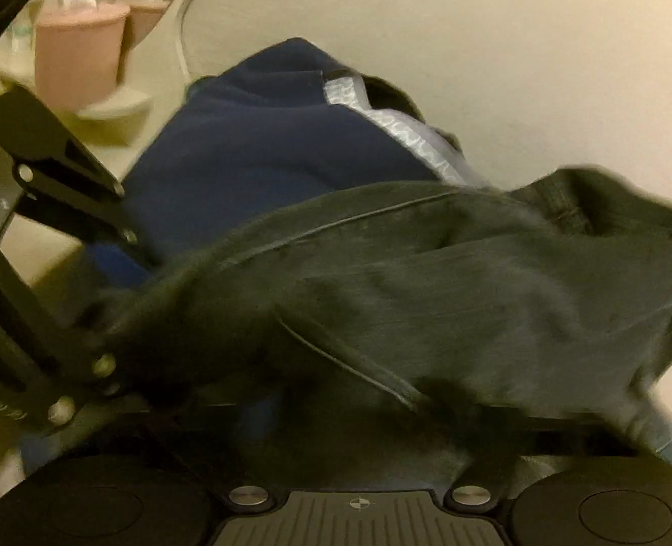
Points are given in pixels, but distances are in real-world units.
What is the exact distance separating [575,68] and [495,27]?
79 mm

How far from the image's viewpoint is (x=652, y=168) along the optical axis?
0.27 meters

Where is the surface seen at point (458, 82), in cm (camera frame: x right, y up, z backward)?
(11.0, 17.8, -30.9)

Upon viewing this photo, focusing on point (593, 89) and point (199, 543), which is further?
point (593, 89)

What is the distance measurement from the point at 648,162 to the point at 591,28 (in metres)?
0.14

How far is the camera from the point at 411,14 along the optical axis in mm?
279

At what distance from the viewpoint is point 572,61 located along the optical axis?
0.25 m

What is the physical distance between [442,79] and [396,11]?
7.8 cm

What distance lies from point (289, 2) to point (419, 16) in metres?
0.13

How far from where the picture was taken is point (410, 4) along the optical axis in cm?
27.3

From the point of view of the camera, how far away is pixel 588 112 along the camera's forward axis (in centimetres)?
27.0

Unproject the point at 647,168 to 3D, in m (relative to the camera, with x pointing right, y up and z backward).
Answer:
(0.303, 0.110, -0.271)

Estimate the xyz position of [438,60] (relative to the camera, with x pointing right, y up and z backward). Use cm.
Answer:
(9.0, 19.7, -30.1)

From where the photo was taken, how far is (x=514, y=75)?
0.924 ft

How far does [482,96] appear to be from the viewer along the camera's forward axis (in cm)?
30.8

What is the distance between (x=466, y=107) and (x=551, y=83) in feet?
0.28

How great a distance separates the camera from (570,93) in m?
0.27

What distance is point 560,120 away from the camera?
288mm

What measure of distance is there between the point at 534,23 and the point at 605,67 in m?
0.07
